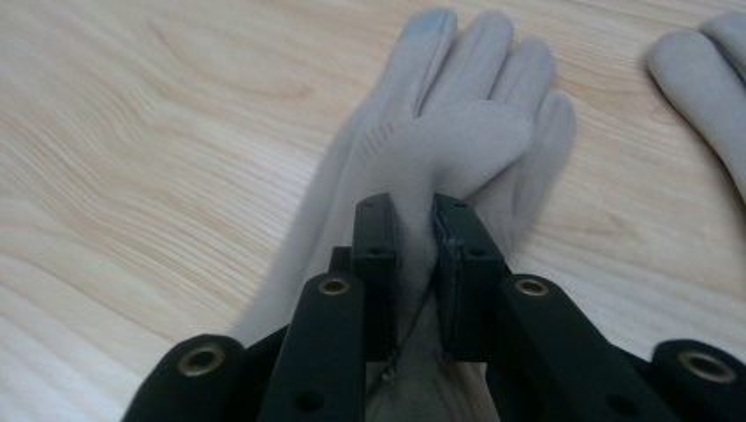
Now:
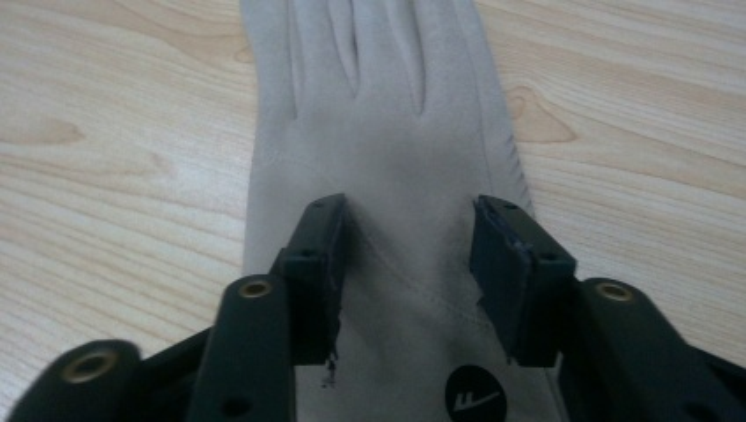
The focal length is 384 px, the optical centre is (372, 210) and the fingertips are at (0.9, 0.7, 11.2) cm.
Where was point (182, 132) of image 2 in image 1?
[630, 193]
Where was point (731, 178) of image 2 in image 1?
out of view
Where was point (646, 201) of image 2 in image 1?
out of view
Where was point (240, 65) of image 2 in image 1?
[660, 126]
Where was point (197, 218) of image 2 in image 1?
[693, 294]
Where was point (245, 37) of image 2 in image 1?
[653, 96]
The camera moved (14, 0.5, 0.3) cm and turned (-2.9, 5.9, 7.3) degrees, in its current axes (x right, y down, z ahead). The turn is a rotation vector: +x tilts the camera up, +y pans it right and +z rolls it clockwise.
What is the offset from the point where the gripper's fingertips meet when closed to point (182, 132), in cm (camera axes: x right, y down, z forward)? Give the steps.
Same point in image 1: (630, 193)
Lens distortion: small
With the camera's turn undone = (630, 193) rotated by (2.9, -5.9, -7.3) degrees = (572, 147)
Shift in x = 572 - 182 = 390 px
Pixels from centre = 572 - 372 = 200 px
Depth = (focal length × move right - pixels from centre × move ahead) / shift = (384 × 14 - 200 × 0.3) / 390 = (5376 - 60) / 390 = 5316 / 390 = 13.6 cm
Right of the camera = (x - centre x) × depth / focal length = (182 - 372) × 13.6 / 384 = -6.7 cm
Down from the camera = (y - centre y) × depth / focal length = (132 - 210) × 13.6 / 384 = -2.8 cm
From the fingertips = (right, down, depth) - fingertips = (-6.7, -2.8, 13.6) - (0.9, 0.7, 11.2) = (-7.6, -3.5, 2.4) cm
Between the fingers? no
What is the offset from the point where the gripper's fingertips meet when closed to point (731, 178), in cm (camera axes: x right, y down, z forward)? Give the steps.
Same point in image 1: out of view, so can't triangulate
Depth by eye ≈ 12.8 cm
Right of the camera = (x - centre x) × depth / focal length = (731 - 372) × 12.8 / 384 = 12.0 cm
Down from the camera = (y - centre y) × depth / focal length = (178 - 210) × 12.8 / 384 = -1.1 cm
From the fingertips = (right, down, depth) - fingertips = (12.0, -1.1, 12.8) - (0.9, 0.7, 11.2) = (11.1, -1.8, 1.6) cm
Between the fingers? no
